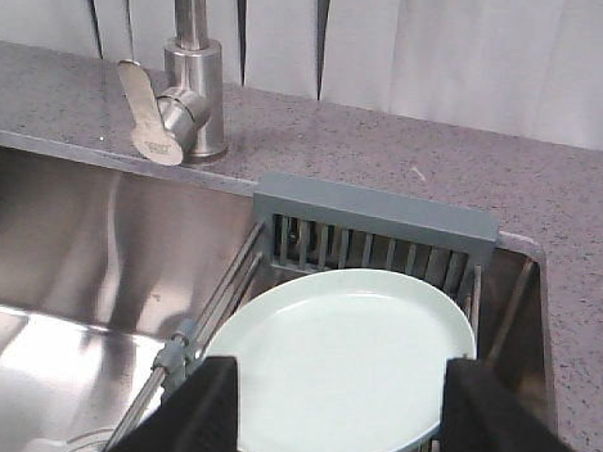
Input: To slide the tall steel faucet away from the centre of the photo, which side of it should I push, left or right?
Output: Right
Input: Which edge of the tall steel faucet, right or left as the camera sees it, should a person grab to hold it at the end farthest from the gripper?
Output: Left
